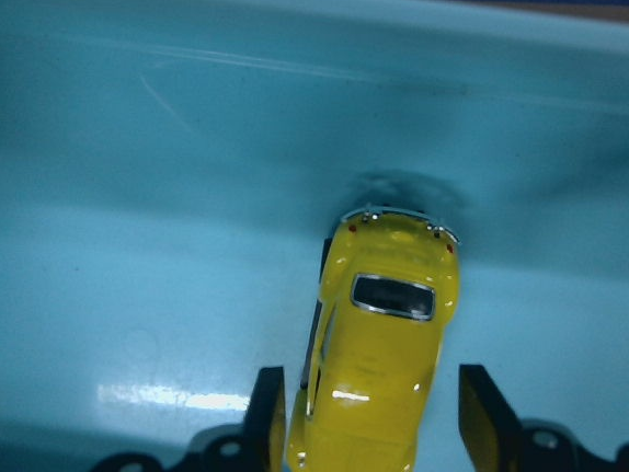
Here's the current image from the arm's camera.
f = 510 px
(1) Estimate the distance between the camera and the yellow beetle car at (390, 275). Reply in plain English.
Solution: The estimated depth of the yellow beetle car at (390, 275) from the camera is 0.156 m.
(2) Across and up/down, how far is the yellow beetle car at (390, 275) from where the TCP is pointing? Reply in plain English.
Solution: Aligning the claw with the yellow beetle car at (390, 275) in the end effector's frame takes 0.006 m to the right and 0.039 m up.
